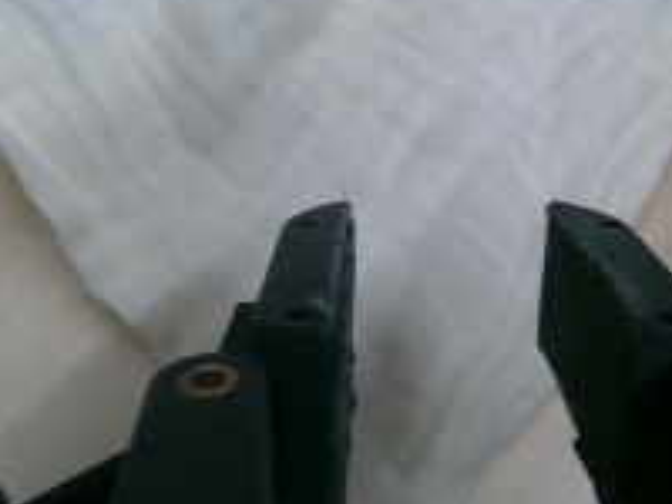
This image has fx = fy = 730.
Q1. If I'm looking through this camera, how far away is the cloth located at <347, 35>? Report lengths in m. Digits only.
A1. 0.164

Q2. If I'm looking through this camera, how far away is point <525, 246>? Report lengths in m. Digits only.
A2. 0.152

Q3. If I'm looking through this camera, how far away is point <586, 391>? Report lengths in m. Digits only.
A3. 0.085

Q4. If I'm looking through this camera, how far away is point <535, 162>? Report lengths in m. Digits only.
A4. 0.159

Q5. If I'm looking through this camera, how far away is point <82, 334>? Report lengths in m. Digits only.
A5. 0.133

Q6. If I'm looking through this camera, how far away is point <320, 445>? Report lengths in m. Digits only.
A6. 0.077

